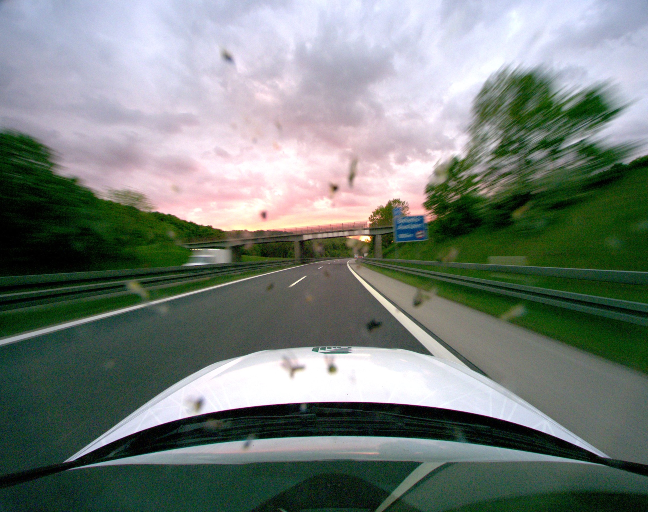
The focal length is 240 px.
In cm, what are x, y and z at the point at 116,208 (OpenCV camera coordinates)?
(-2635, -566, 3014)

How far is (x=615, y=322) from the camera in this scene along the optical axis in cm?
432

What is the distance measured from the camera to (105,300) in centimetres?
855

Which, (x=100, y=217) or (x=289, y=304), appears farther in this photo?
(x=100, y=217)

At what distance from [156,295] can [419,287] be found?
1110 cm

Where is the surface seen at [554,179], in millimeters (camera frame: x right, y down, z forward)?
(13068, -4295, 14023)

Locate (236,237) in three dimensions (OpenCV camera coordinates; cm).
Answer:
(-1851, -339, 4869)

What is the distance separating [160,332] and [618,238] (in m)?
13.8

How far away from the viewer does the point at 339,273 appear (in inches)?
865

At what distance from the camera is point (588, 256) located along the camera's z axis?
7.97 meters

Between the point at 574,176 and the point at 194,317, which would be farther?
the point at 574,176

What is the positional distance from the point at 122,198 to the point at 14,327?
111 feet

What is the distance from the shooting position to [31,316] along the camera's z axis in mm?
6459

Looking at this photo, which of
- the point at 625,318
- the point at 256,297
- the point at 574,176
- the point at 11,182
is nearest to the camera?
the point at 625,318

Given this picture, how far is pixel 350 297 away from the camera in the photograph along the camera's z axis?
895 centimetres

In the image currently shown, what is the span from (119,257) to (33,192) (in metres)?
12.9

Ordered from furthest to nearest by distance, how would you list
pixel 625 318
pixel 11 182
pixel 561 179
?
pixel 11 182
pixel 561 179
pixel 625 318

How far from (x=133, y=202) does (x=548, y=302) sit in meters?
37.6

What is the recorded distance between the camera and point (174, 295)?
33.2 ft

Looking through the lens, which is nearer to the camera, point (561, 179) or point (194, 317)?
point (194, 317)

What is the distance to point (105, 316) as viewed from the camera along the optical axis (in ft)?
20.8

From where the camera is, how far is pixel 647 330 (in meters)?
3.84

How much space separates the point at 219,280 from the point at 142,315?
9.30 metres
